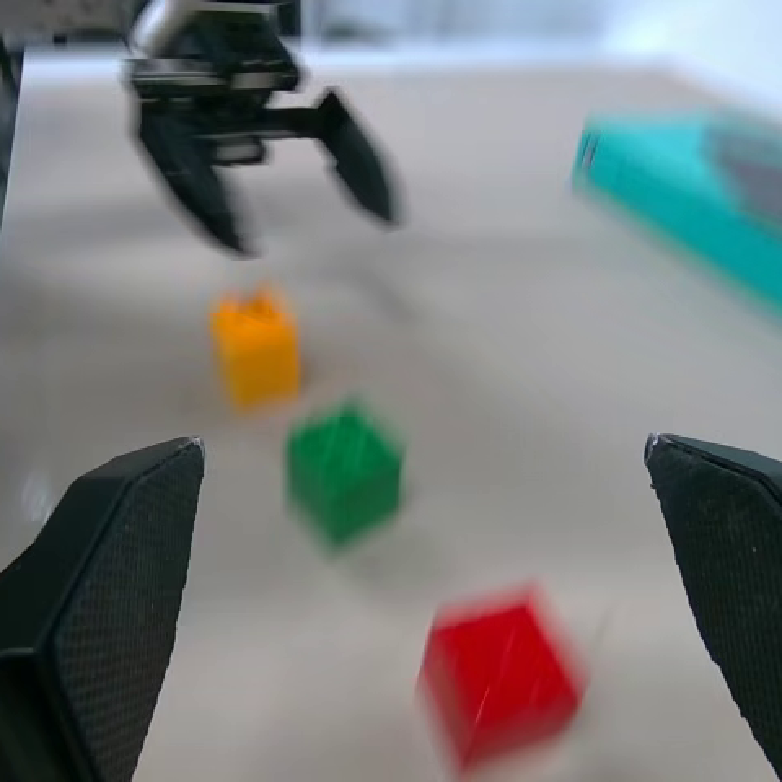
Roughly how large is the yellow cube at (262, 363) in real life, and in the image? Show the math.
Physical span ≈ 4.4 cm
Edges: (246, 298), (271, 399)
Apparent span = √((271 − 246)² + (399 − 298)²) = 104 px
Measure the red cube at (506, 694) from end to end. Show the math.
Physical span ≈ 3.4 cm
Edges: (471, 605), (526, 744)
Apparent span = √((526 − 471)² + (744 − 605)²) = 149 px
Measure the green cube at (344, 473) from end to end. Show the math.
Physical span ≈ 4.4 cm
Edges: (301, 423), (385, 519)
Apparent span = √((385 − 301)² + (519 − 423)²) = 128 px
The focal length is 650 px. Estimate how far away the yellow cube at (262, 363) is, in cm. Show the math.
Depth = focal length × physical span ÷ apparent span = 650 × 4.4 ÷ 104 = 27.5 cm
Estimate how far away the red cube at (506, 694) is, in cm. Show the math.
Depth = focal length × physical span ÷ apparent span = 650 × 3.4 ÷ 149 = 14.8 cm
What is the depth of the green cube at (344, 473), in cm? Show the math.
Depth = focal length × physical span ÷ apparent span = 650 × 4.4 ÷ 128 = 22.3 cm
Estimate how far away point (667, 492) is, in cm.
9.6
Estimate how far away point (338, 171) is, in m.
0.308
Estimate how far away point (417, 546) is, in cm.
22.4
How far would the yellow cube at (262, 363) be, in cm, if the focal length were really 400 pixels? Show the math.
Depth = focal length × physical span ÷ apparent span = 400 × 4.4 ÷ 104 = 16.9 cm
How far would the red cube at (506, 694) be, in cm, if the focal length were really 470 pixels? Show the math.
Depth = focal length × physical span ÷ apparent span = 470 × 3.4 ÷ 149 = 10.7 cm
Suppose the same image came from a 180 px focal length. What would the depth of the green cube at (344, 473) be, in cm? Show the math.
Depth = focal length × physical span ÷ apparent span = 180 × 4.4 ÷ 128 = 6.2 cm
